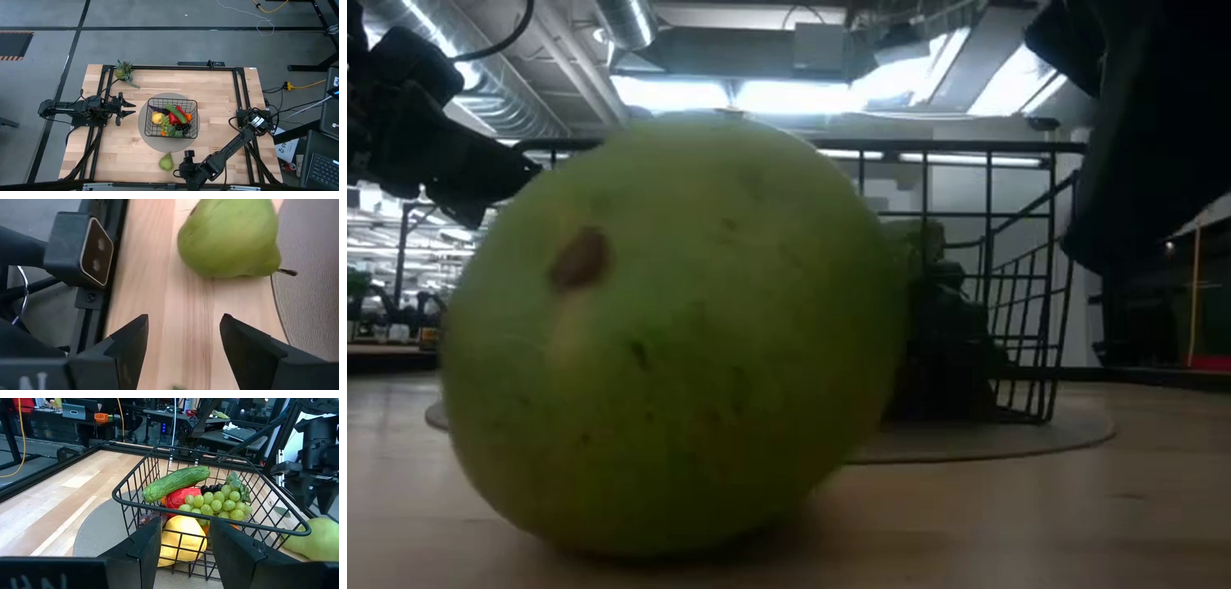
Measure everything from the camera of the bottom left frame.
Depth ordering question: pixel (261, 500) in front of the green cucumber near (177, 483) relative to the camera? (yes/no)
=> No
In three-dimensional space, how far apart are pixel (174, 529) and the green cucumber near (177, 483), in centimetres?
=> In the real scene, pixel (174, 529) and the green cucumber near (177, 483) are separated by 10.3 centimetres, point to point.
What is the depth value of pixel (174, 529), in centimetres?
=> The distance from the camera to pixel (174, 529) is 25.7 centimetres.
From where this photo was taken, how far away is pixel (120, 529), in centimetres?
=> The z-distance from the camera to pixel (120, 529) is 34.8 centimetres.
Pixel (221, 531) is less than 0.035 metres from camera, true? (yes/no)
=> No
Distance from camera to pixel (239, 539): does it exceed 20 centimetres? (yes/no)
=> No
